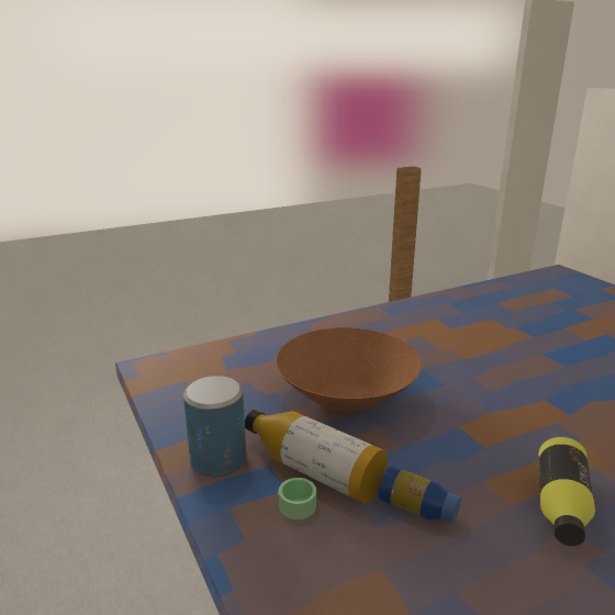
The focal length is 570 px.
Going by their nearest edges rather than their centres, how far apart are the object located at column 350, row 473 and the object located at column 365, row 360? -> 35 mm
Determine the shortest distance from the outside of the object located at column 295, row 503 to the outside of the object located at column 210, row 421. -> 76 mm
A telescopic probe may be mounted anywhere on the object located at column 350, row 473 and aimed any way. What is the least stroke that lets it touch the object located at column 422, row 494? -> 9 mm
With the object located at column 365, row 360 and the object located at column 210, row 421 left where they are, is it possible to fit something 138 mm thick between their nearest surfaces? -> No
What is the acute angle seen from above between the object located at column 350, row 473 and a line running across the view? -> 37°
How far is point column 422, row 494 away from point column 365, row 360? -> 321 mm
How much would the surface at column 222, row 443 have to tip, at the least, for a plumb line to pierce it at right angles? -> 90°
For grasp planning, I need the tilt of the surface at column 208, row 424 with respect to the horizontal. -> 90°
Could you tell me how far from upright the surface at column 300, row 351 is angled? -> 42°
